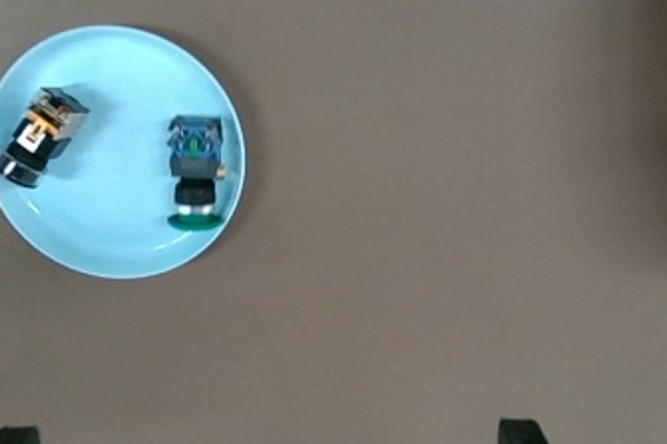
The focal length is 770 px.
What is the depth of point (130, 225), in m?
0.572
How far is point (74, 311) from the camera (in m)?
0.590
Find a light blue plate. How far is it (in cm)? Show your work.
Position in the image: (98, 212)
Edge pixels: (20, 58), (208, 245)
Size in pixels = sqrt((208 - 20)^2 + (245 - 58)^2) = 265 px
Real size: about 18.4 cm
Depth = focal length * real size / size in pixels = 770 * 18.4 / 265 = 53.5 cm
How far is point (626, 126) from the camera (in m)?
0.556
